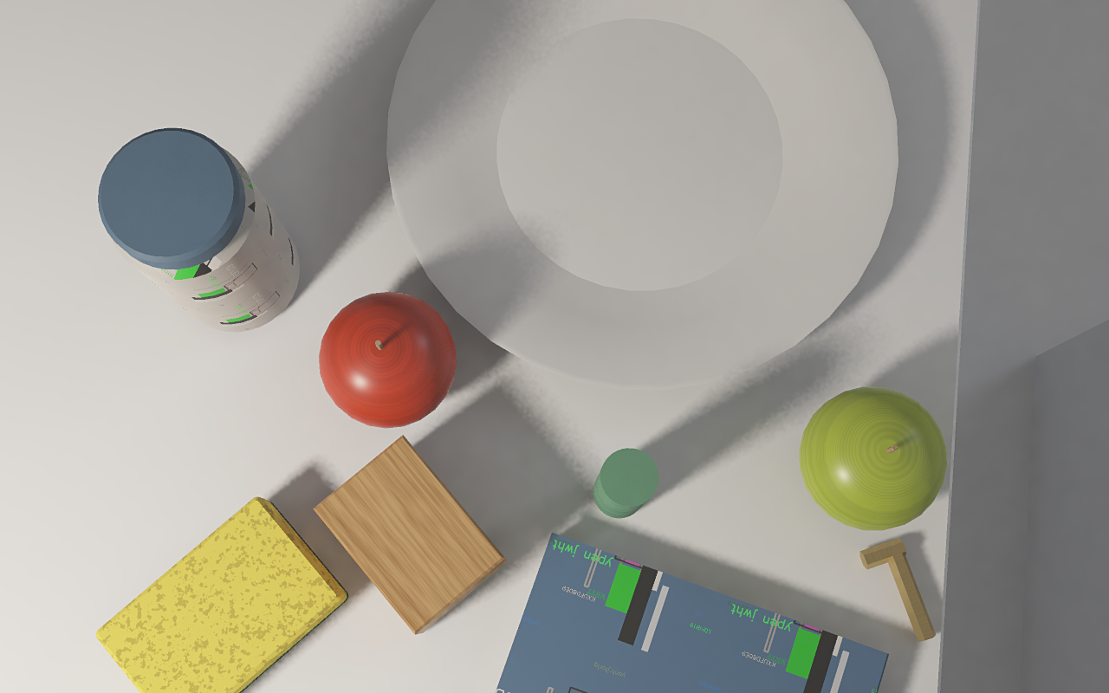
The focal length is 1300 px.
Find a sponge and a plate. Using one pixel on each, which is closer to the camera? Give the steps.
Sponge: pixel (224, 608), depth ≈ 60.3 cm
Plate: pixel (643, 177), depth ≈ 67.2 cm
Depths: 60.3 < 67.2
Closer: sponge
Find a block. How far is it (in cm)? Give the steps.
Position in the image: (410, 535)
Opposite edges: (358, 472), (462, 598)
Size in the image = √((462 - 358)² + (598 - 472)²) = 163 px
Real size ≈ 7.5 cm
Distance from the camera = focal length × real size / size in the image = 1300 × 7.5 / 163 = 59.8 cm
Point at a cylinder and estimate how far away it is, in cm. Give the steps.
Position in the image: (625, 482)
Opposite edges: (604, 463), (644, 502)
Size in the image = √((644 - 604)² + (502 - 463)²) = 56 px
Real size ≈ 2.4 cm
Distance from the camera = focal length × real size / size in the image = 1300 × 2.4 / 56 = 55.7 cm
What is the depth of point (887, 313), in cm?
66.3
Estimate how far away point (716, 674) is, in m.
0.61
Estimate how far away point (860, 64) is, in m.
0.67
